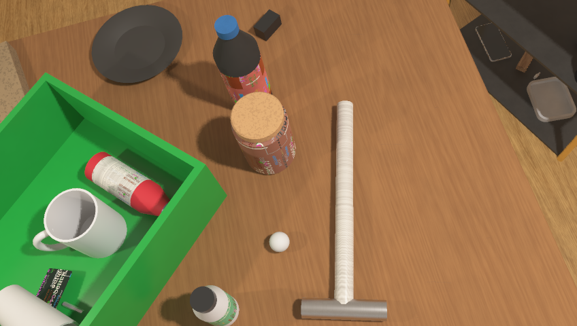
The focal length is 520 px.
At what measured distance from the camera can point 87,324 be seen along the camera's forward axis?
0.61 metres

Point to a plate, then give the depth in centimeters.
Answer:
(137, 43), 91.0 centimeters

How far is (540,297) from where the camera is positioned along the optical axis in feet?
2.19

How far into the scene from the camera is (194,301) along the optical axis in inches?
24.24

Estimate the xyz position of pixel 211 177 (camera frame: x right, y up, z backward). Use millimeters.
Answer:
(-105, -20, -702)

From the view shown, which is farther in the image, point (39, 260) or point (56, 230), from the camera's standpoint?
point (39, 260)

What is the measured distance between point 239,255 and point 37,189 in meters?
0.35

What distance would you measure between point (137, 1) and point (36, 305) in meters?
1.74

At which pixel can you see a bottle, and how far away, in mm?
(239,60), 700 mm

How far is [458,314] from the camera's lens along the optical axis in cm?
67.2

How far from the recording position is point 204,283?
730 millimetres

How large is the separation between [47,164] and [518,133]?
144.3 centimetres

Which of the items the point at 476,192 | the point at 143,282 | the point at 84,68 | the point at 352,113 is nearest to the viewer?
the point at 143,282

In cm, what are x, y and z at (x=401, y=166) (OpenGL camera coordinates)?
(16.6, -0.6, -76.2)

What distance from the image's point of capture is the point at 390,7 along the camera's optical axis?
87.7 cm

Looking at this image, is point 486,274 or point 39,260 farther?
point 39,260

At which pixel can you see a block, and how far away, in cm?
(267,25), 86.5 cm

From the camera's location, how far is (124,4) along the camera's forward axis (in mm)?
2149

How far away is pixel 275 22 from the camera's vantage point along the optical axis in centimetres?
87.3

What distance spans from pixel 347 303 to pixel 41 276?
0.45 m
